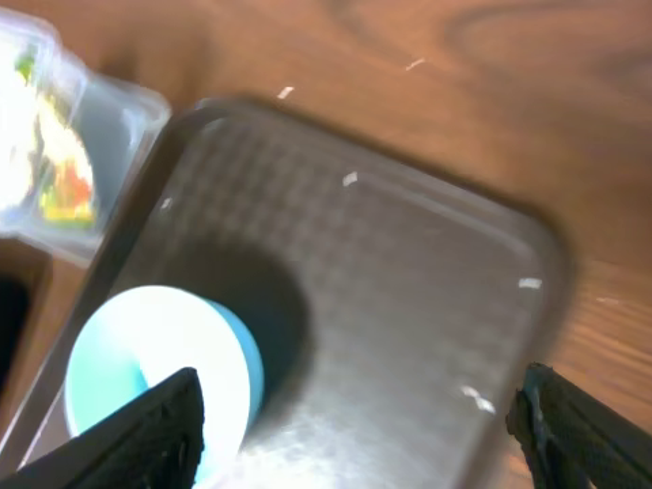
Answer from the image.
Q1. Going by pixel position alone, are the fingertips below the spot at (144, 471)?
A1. no

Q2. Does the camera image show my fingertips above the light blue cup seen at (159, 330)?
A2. no

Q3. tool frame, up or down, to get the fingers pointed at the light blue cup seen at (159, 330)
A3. down

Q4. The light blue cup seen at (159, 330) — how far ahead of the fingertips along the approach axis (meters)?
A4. 0.155m

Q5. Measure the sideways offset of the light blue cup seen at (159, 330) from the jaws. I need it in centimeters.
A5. left 12.2cm

